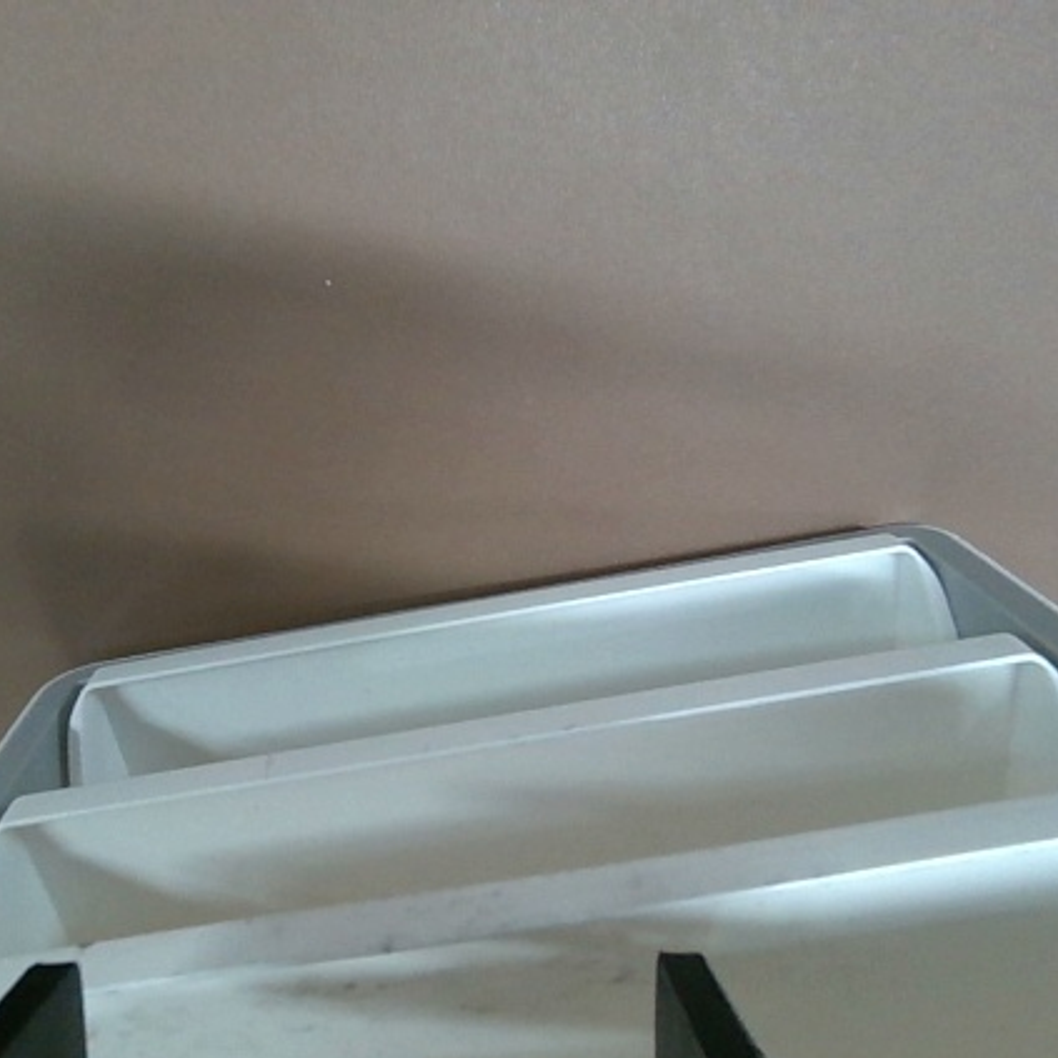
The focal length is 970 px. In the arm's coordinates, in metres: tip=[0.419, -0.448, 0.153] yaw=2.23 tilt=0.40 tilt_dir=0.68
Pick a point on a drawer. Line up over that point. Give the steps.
Drawer: pixel (501, 999)
Where the gripper would land: (375, 968)
Gap right in the picture ≈ 0.022 m
Gap up in the picture ≈ -0.007 m
Picture right, in the arm's axes = (cos(yaw), sin(yaw)) = (cos(2.23), sin(2.23)) = (-0.612, 0.790)
Picture up, in the arm's axes = (-sin(yaw), cos(yaw)) = (-0.790, -0.612)
Move = gap right × picture right + gap up × picture up = 0.022 × (-0.612, 0.790) + (-0.007) × (-0.790, -0.612) = (-0.008, 0.022) m
Goal = tip + move = (0.419, -0.448) + (-0.008, 0.022) = (0.411, -0.426) m
Length of the move = √((-0.008)² + 0.022²) = 0.023 m
Lined up already (within 0.02 m)? 0.023 ≥ 0.02, so no
